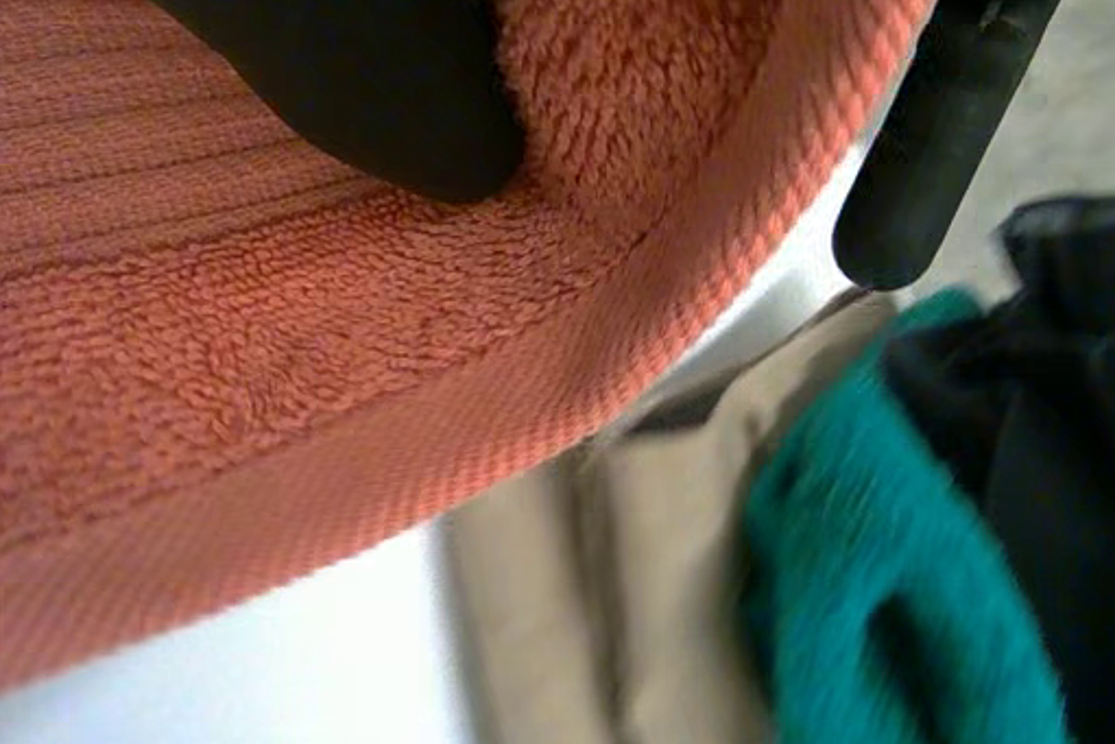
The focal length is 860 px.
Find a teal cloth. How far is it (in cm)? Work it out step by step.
Position in the image: (854, 485)
Opposite edges: (748, 596), (995, 544)
Span in pixels = √((995 − 748)² + (596 − 544)²) = 252 px
Real span ≈ 5.1 cm
Distance from the camera = focal length × real span ÷ span in pixels = 860 × 5.1 ÷ 252 = 17.4 cm
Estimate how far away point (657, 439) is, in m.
0.184
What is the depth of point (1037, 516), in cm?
16.1
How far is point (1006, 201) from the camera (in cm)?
55.0
